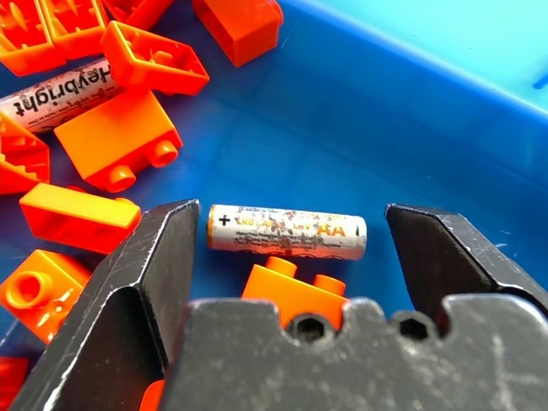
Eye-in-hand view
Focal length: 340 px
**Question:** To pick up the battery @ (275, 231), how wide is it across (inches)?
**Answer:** Approximately 0.6 inches.

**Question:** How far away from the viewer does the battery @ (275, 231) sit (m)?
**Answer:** Approximately 0.104 metres.

